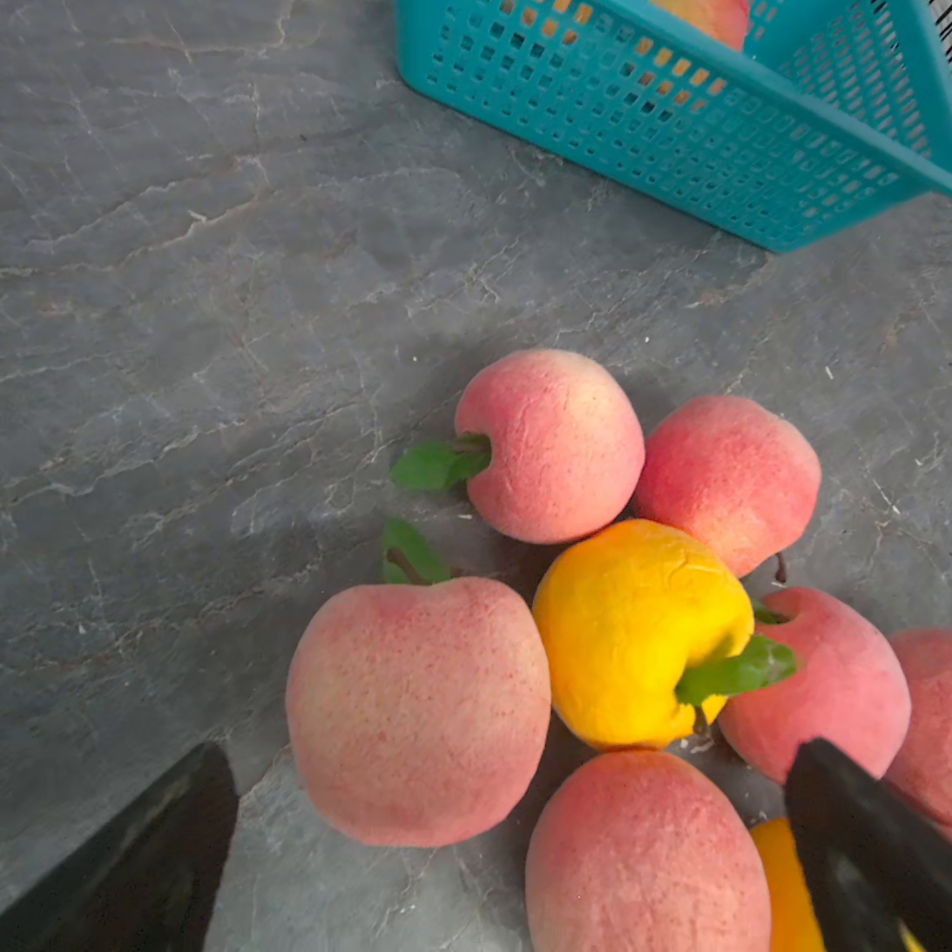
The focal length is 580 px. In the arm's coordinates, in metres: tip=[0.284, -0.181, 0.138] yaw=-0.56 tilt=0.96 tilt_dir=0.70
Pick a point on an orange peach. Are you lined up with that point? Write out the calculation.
Orange peach: at (418, 674)
Going straight down, the gripper lands at: (406, 749)
Offset right in the picture ≈ 0.002 m
Offset up in the picture ≈ 0.016 m
Picture right, in the arm's axes = (cos(yaw), sin(yaw)) = (cos(-0.56), sin(-0.56)) = (0.847, -0.531)
Picture up, in the arm's axes = (-sin(yaw), cos(yaw)) = (0.531, 0.847)
Move = offset right · picture right + offset up · picture up = 0.002 · (0.847, -0.531) + 0.016 · (0.531, 0.847) = (0.010, 0.012) m
Target = tip + move = (0.284, -0.181) + (0.010, 0.012) = (0.294, -0.169) m
Distance to move = √(0.010² + 0.012²) = 0.016 m
Lined up (within 0.02 m)? 0.016 < 0.02, so yes
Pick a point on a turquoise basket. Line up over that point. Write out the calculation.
Turquoise basket: at (784, 137)
Going straight down, the gripper lands at: (406, 749)
Offset right in the picture ≈ 0.175 m
Offset up in the picture ≈ 0.265 m
Picture right, in the arm's axes = (cos(yaw), sin(yaw)) = (cos(-0.56), sin(-0.56)) = (0.847, -0.531)
Picture up, in the arm's axes = (-sin(yaw), cos(yaw)) = (0.531, 0.847)
Move = offset right · picture right + offset up · picture up = 0.175 · (0.847, -0.531) + 0.265 · (0.531, 0.847) = (0.289, 0.132) m
Target = tip + move = (0.284, -0.181) + (0.289, 0.132) = (0.573, -0.049) m
Distance to move = √(0.289² + 0.132²) = 0.318 m
Lined up before moving (within 0.02 m)? 0.318 ≥ 0.02, so no
